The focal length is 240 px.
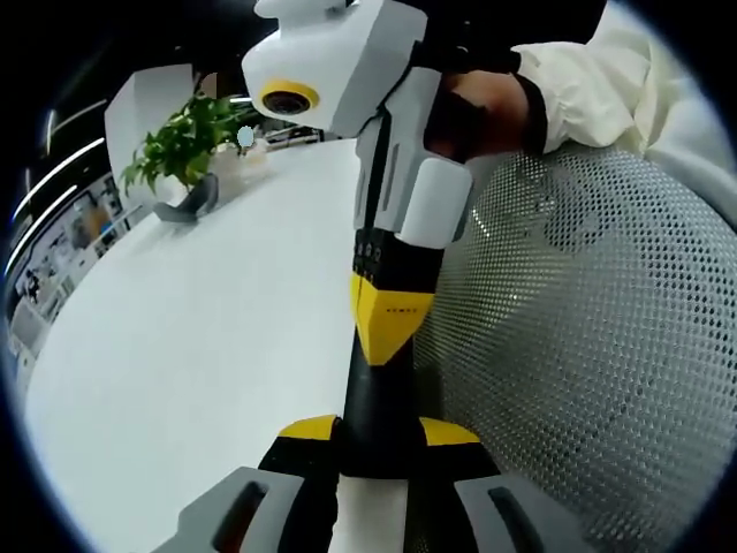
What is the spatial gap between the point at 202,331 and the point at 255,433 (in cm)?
11.6

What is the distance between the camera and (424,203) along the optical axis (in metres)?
0.068

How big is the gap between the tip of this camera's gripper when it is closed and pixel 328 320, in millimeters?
73

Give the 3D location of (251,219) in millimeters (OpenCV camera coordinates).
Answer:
(-213, -126, 346)

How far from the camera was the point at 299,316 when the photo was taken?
183mm

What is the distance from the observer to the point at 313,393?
0.135 m

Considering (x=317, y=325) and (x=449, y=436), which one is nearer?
(x=449, y=436)

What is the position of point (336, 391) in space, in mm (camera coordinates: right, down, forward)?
(-27, 57, 136)

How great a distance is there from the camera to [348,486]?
0.308ft

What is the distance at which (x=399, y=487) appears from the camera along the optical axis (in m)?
0.093

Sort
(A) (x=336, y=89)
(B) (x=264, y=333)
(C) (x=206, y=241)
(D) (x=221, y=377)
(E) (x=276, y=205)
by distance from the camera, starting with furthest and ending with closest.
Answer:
(E) (x=276, y=205), (C) (x=206, y=241), (B) (x=264, y=333), (D) (x=221, y=377), (A) (x=336, y=89)

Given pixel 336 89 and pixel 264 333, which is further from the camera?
pixel 264 333

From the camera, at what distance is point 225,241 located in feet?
0.978

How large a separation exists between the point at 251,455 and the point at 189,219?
1.593 ft

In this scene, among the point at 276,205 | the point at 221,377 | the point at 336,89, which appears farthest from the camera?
the point at 276,205

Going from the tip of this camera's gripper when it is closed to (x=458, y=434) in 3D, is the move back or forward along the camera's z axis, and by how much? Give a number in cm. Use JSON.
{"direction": "back", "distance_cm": 4.2}

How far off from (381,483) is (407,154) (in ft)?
0.458

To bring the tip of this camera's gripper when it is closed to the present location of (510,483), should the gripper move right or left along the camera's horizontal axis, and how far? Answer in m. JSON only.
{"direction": "right", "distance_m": 0.040}

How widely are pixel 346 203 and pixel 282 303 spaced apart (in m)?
0.218

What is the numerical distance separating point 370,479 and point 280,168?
81.7cm

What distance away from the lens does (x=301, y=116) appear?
87 millimetres

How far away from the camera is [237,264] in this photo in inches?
9.75

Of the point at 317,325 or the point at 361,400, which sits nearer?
the point at 361,400

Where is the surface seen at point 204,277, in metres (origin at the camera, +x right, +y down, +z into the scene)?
(-0.212, -0.023, 0.235)

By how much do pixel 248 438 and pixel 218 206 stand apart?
534mm

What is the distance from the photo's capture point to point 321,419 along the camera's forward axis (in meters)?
0.094

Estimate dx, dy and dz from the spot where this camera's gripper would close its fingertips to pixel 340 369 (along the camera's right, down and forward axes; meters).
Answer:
(-0.023, -0.004, 0.023)
